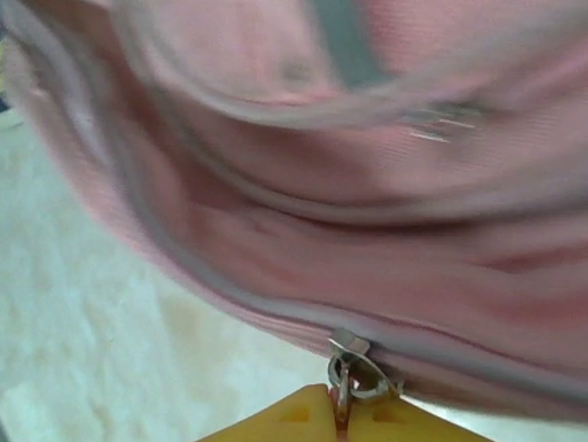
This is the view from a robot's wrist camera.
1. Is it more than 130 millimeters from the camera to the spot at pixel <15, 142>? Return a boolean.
true
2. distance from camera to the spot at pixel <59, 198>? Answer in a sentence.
Relative to the camera, the spot at pixel <59, 198> sits at a depth of 280 millimeters.
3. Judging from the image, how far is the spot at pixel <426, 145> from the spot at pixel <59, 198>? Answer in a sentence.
The distance separating the spot at pixel <426, 145> and the spot at pixel <59, 198> is roughly 222 millimeters.
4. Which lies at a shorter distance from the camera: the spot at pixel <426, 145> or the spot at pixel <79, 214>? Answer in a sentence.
Weighing the spot at pixel <426, 145> against the spot at pixel <79, 214> for camera distance, the nearer is the spot at pixel <426, 145>.
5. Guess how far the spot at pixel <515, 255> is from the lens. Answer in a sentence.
The spot at pixel <515, 255> has a depth from the camera of 115 millimeters.
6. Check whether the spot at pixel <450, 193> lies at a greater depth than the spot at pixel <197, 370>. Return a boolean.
false
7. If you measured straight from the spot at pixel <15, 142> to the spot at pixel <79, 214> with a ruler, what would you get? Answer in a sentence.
From the spot at pixel <15, 142> to the spot at pixel <79, 214> it is 77 millimeters.
